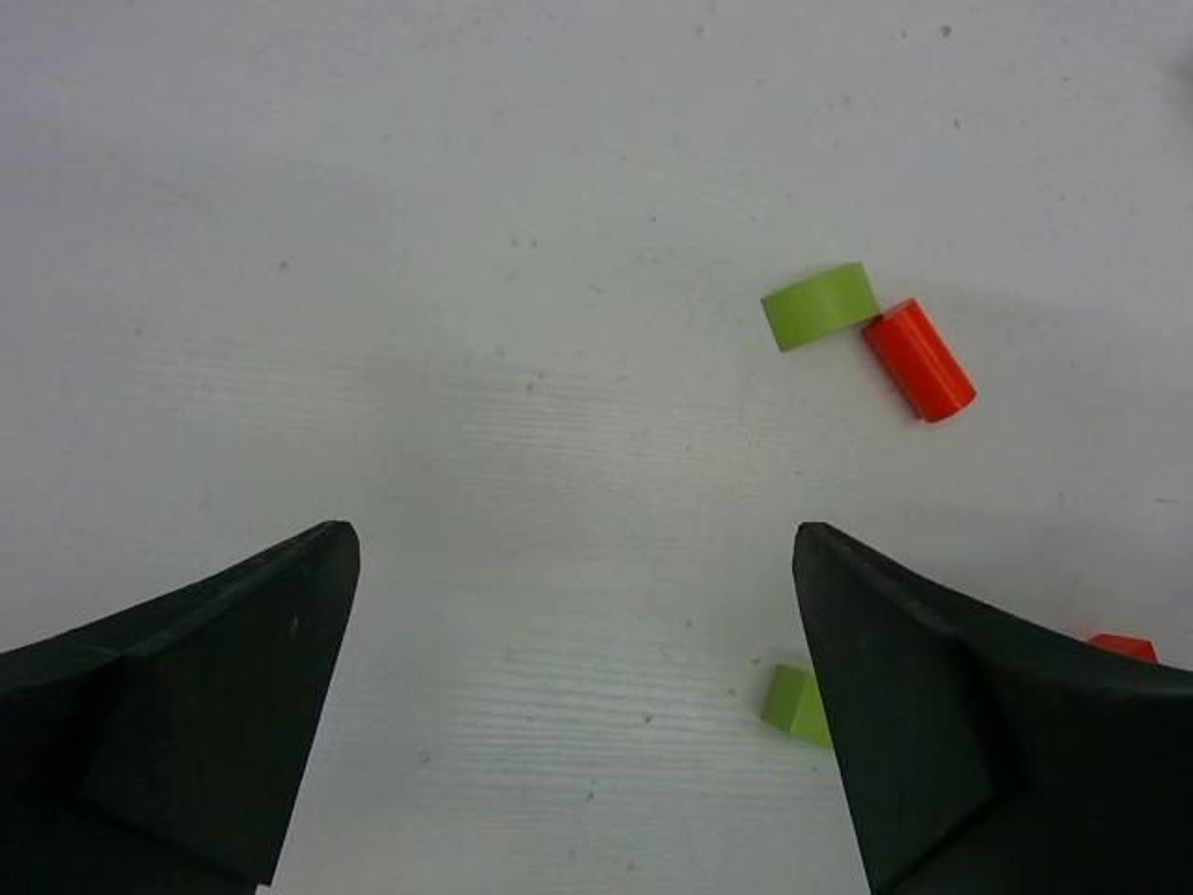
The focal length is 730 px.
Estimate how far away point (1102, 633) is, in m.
0.338
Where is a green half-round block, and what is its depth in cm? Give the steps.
Pixel: (806, 312)
Opposite edges: (770, 325), (871, 287)
Size in pixels = √((871 − 770)² + (325 − 287)²) = 108 px
True size ≈ 4.7 cm
Depth = focal length × true size ÷ size in pixels = 730 × 4.7 ÷ 108 = 31.8 cm
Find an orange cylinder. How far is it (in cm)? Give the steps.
Pixel: (908, 345)
Opposite edges: (887, 314), (954, 413)
Size in pixels = √((954 − 887)² + (413 − 314)²) = 120 px
True size ≈ 5.1 cm
Depth = focal length × true size ÷ size in pixels = 730 × 5.1 ÷ 120 = 31.0 cm
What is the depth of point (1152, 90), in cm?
37.4
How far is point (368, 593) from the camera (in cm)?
26.5
